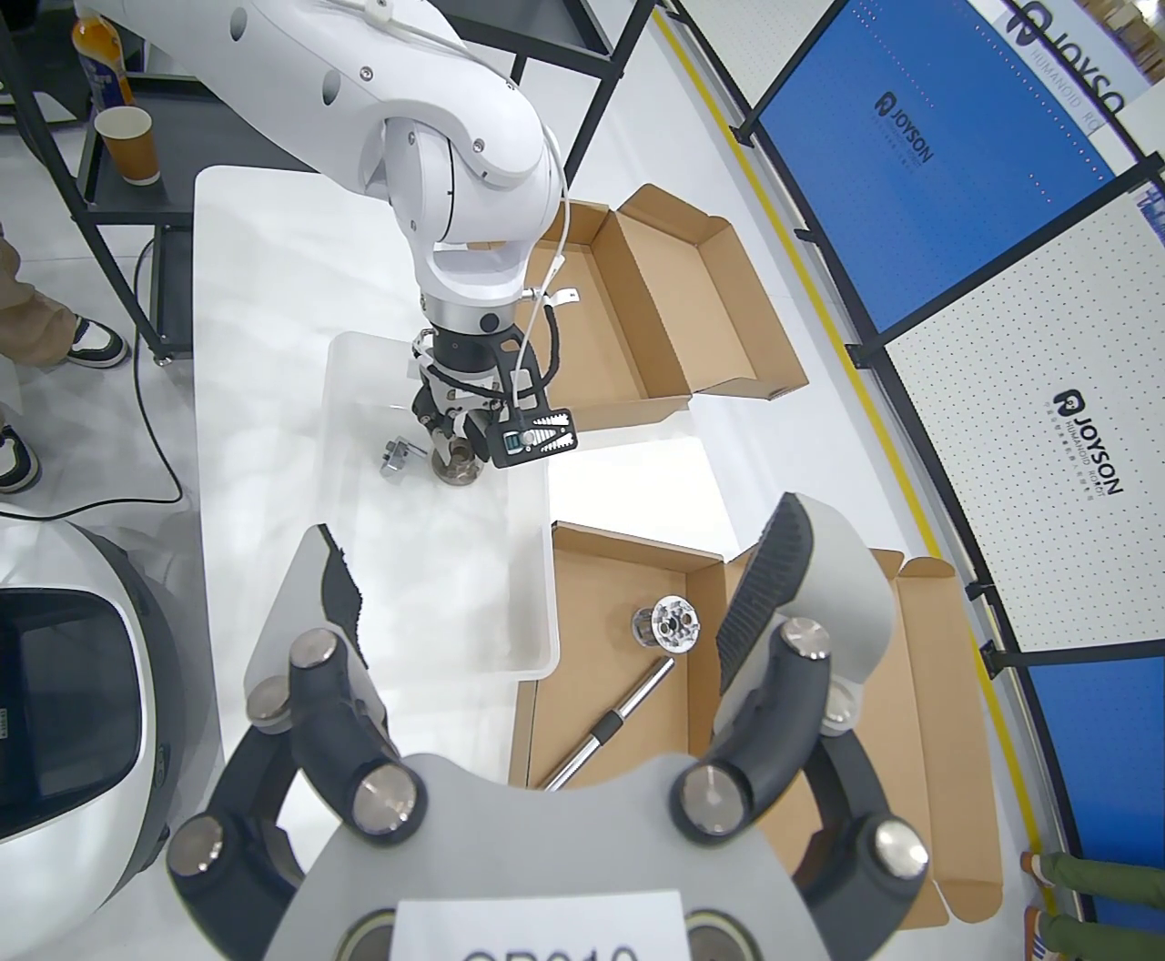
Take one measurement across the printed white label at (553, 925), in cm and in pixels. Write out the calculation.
Actual size ≈ 3.2 cm
Opposite edges: (395, 925), (684, 925)
Size in the image = 684 - 395 = 289 px
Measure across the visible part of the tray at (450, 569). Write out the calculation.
Actual size ≈ 21.6 cm
Opposite edges: (316, 514), (548, 499)
Size in the image = √((548 - 316)² + (514 - 499)²) = 232 px
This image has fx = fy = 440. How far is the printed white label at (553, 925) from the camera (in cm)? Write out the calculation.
Distance from the camera = focal length · actual size / size in the image = 440 · 3.2 / 289 = 4.9 cm
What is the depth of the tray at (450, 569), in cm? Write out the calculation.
Distance from the camera = focal length · actual size / size in the image = 440 · 21.6 / 232 = 41.0 cm
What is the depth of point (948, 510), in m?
1.719
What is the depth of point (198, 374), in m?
0.404
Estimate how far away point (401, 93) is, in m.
0.216
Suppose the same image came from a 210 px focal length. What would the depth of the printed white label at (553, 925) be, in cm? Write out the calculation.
Distance from the camera = focal length · actual size / size in the image = 210 · 3.2 / 289 = 2.3 cm
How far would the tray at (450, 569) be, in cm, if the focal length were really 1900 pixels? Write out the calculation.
Distance from the camera = focal length · actual size / size in the image = 1900 · 21.6 / 232 = 176.9 cm
